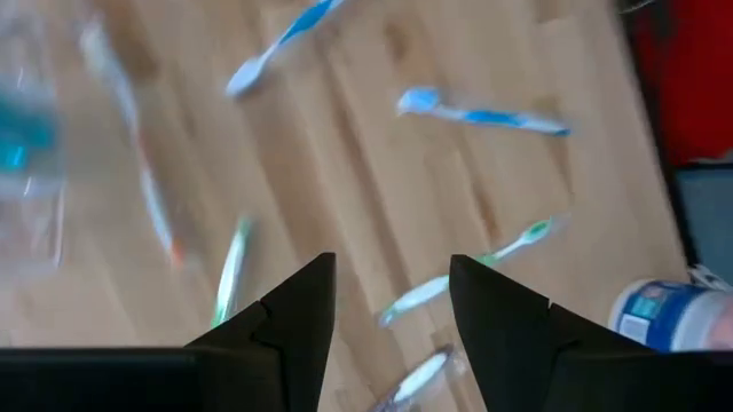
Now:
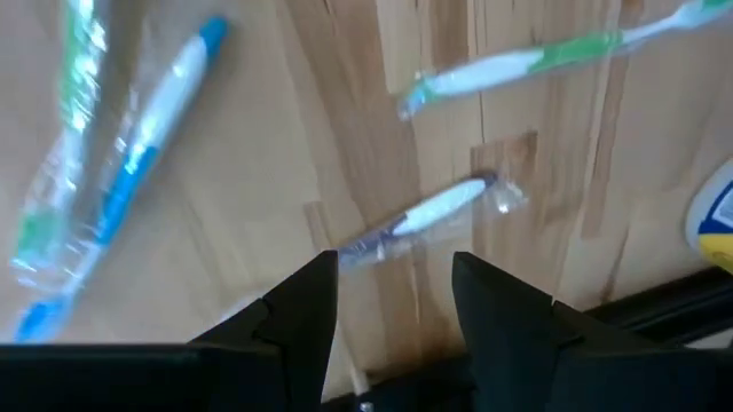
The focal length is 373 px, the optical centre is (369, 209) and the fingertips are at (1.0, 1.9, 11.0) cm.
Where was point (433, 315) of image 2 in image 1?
out of view
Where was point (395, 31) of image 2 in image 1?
[369, 282]
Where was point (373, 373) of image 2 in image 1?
out of view
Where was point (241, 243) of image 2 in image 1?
out of view
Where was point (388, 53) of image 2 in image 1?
[368, 294]
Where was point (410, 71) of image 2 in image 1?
[382, 301]
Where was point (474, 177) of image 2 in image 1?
[438, 352]
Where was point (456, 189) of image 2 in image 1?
[428, 363]
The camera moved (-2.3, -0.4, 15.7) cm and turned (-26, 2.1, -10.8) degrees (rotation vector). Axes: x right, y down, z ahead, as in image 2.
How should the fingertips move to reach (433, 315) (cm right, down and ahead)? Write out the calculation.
Same point in image 1: out of view, so can't triangulate
Depth ~ 26.8 cm
Right of the camera = (x - centre x) * depth / focal length = (433 - 369) * 26.8 / 373 = 4.6 cm
Down from the camera = (y - centre y) * depth / focal length = (315 - 209) * 26.8 / 373 = 7.6 cm
From the fingertips = (right, down, depth) - fingertips = (4.6, 7.6, 26.8) - (1.0, 1.9, 11.0) = (3.6, 5.7, 15.8) cm
Between the fingers? no
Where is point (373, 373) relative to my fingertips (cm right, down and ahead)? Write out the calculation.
Same point in image 1: out of view, so can't triangulate
Depth ~ 28.3 cm
Right of the camera ~ 0.4 cm
Down from the camera ~ 12.6 cm
From the fingertips = (right, down, depth) - fingertips = (0.4, 12.6, 28.3) - (1.0, 1.9, 11.0) = (-0.6, 10.7, 17.3) cm
Between the fingers? no
